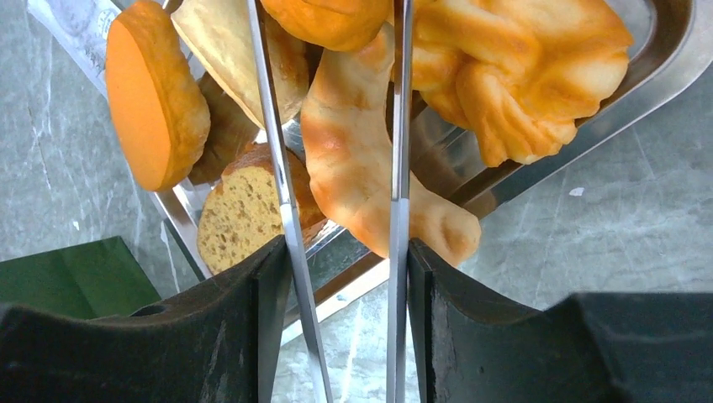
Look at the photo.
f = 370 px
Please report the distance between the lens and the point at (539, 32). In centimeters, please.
13.8
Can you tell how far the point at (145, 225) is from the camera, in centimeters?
35.3
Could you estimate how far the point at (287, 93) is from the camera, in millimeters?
172
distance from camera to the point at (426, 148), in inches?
7.7
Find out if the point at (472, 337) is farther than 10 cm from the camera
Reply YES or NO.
NO
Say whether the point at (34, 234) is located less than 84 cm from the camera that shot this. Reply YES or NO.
YES
